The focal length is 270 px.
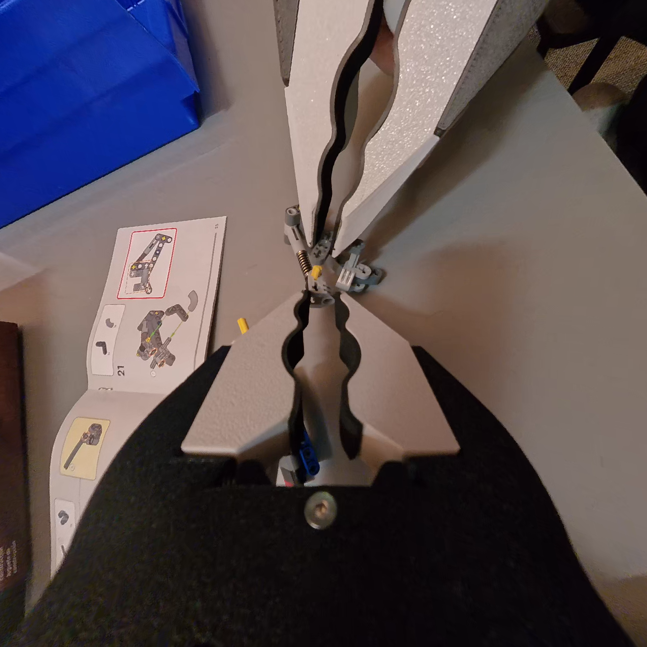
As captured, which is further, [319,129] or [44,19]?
[44,19]

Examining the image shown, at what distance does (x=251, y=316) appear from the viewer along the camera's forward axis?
19.0cm

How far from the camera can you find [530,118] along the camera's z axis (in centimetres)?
16.9

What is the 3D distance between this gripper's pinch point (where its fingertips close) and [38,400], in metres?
0.250

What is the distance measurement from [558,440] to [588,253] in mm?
102

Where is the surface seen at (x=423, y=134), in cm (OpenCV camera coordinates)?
(3.7, -7.0, 10.0)

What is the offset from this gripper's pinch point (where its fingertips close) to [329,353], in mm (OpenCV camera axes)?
(4, 33, 20)

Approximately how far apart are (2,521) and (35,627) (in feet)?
0.808

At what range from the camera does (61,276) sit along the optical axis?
238 mm

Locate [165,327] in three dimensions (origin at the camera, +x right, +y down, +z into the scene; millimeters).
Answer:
(-115, 3, 199)

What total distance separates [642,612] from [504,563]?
160 mm

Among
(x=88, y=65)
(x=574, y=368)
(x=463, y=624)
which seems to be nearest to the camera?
(x=463, y=624)

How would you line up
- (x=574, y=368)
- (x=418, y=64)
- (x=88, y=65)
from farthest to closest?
(x=88, y=65)
(x=574, y=368)
(x=418, y=64)

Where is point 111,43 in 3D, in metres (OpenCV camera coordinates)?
(-0.128, -0.168, 0.163)

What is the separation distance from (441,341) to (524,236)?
0.257 feet

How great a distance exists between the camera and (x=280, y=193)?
0.664 ft

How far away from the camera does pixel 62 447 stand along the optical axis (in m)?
0.185

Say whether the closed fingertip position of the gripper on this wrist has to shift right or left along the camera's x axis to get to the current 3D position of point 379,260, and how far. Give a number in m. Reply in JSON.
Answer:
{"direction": "right", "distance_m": 0.036}

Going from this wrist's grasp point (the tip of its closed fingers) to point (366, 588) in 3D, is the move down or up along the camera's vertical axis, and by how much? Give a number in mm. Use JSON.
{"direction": "down", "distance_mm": 55}

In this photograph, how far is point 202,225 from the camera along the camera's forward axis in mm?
213

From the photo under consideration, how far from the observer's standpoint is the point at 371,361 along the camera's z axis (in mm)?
90

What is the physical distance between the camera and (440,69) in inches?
3.57

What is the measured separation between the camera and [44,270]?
24.4 cm

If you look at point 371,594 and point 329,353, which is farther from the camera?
point 329,353

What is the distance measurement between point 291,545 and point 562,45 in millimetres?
372

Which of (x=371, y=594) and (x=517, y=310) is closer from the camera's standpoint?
(x=371, y=594)

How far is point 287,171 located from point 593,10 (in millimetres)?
224
